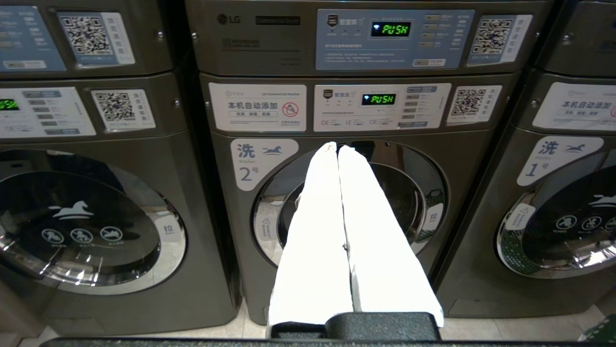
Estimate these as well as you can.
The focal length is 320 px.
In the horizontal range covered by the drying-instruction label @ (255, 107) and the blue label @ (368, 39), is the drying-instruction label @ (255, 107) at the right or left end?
left
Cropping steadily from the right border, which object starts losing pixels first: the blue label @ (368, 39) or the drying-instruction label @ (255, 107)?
the blue label
